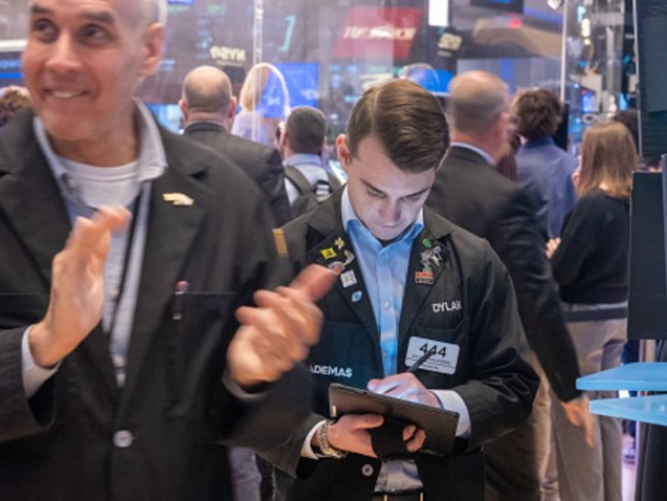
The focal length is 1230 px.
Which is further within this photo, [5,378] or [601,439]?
[601,439]

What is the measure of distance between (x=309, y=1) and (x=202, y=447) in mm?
5931

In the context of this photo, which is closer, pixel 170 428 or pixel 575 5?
pixel 170 428

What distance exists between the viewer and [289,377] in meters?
2.07

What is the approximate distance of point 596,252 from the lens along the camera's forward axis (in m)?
5.86

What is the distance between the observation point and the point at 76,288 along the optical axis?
1.76 m

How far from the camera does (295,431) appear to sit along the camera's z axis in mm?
2152

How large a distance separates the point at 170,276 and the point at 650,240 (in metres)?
1.42

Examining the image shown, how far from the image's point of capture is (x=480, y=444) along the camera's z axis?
285 centimetres

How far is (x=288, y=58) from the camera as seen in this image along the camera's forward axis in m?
7.50

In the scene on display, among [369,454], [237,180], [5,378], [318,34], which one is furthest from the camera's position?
[318,34]

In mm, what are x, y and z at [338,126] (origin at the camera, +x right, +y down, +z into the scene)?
(33, -778, 7714)

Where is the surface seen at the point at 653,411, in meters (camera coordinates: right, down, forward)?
(0.64, 0.32, 2.44)

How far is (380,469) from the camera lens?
276 centimetres

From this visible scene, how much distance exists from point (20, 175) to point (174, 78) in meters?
4.90

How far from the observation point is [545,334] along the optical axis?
157 inches

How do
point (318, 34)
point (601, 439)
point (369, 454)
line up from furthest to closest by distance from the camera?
point (318, 34) > point (601, 439) > point (369, 454)

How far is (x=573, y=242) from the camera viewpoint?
19.2 ft

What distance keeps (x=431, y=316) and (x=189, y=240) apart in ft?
3.10

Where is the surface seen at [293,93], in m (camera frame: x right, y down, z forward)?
(-0.24, -0.95, 7.49)

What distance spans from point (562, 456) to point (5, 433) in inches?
170

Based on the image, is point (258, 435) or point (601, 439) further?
point (601, 439)

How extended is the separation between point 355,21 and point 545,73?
2620 millimetres
